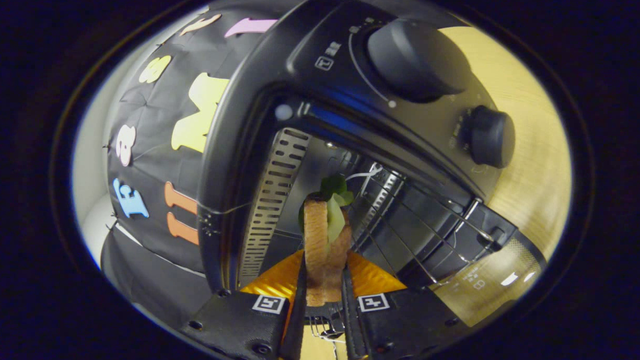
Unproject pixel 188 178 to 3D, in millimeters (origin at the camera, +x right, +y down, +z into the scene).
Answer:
(-464, -9, 459)

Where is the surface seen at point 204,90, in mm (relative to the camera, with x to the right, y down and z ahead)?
(-411, -366, 395)

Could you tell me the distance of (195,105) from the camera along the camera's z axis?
16.00 inches

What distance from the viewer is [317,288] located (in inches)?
3.86

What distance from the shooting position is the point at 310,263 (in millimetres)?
105

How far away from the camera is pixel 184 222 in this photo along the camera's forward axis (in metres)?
0.483

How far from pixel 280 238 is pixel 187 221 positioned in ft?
1.535

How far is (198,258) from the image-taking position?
1.698 feet

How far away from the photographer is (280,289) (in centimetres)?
7.6

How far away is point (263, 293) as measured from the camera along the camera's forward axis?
0.226 feet

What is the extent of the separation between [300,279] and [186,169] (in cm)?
59.9

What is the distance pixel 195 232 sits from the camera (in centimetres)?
49.6

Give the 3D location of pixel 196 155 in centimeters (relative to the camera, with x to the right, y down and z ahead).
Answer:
(-41.9, -9.9, 44.8)

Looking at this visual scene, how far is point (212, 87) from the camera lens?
39.7 centimetres

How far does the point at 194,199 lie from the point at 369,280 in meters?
0.622
